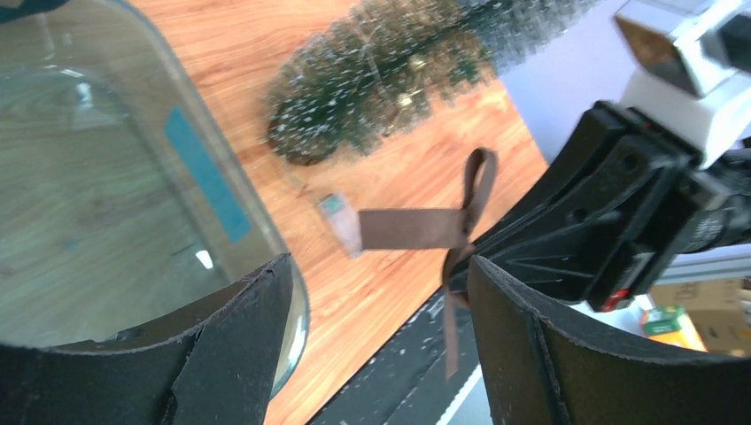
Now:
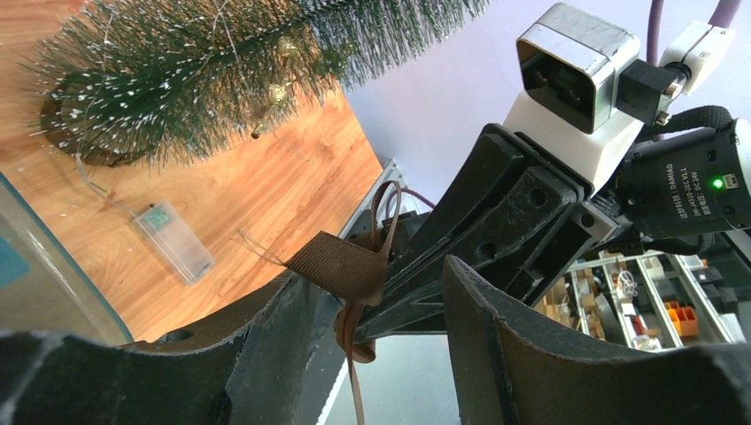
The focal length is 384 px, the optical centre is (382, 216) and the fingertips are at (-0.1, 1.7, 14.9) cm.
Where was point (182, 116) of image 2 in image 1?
[344, 124]
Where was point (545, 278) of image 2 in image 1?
[657, 253]
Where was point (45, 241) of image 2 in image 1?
[264, 215]
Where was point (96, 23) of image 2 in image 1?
[296, 65]
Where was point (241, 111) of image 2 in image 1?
[380, 117]
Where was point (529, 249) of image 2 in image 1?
[626, 217]
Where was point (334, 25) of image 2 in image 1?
[458, 39]
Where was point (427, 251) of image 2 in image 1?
[524, 216]
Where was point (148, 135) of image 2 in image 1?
[323, 140]
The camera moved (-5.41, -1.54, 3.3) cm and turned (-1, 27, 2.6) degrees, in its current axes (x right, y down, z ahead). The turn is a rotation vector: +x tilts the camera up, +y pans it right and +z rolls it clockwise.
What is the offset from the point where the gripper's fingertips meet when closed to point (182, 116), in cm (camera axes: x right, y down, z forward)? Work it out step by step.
Match in image 1: (344, 124)
Lens distortion: small
Without the rotation = (344, 124) rotated by (1, -27, -2.6) degrees = (130, 106)
Parallax in x = 130 - 182 = -52 px
Pixels from centre = 130 - 382 = -252 px
Depth = (focal length · move right - pixels from centre · move ahead) / parallax = (384 · (-5.41) - (-252) · 3.3) / (-52) = (-2077.44 - (-831.6)) / (-52) = -1245.84 / (-52) = 24.0 cm
Right of the camera = (x - centre x) · depth / focal length = (182 - 382) · 24.0 / 384 = -12.5 cm
Down from the camera = (y - centre y) · depth / focal length = (116 - 216) · 24.0 / 384 = -6.2 cm
From the fingertips = (right, down, depth) - fingertips = (-12.5, -6.2, 24.0) - (-0.1, 1.7, 14.9) = (-12.4, -7.9, 9.1) cm
Would the fingertips close on that exact spot? no
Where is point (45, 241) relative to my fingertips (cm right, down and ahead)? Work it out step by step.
Match in image 1: (264, 215)
Lens distortion: small, but the shift is too small to rely on once the turn is undone
Depth ≈ 20.6 cm
Right of the camera ≈ -18.3 cm
Down from the camera ≈ 1.4 cm
From the fingertips = (right, down, depth) - fingertips = (-18.3, 1.4, 20.6) - (-0.1, 1.7, 14.9) = (-18.2, -0.3, 5.7) cm
Would the fingertips close on that exact spot? no
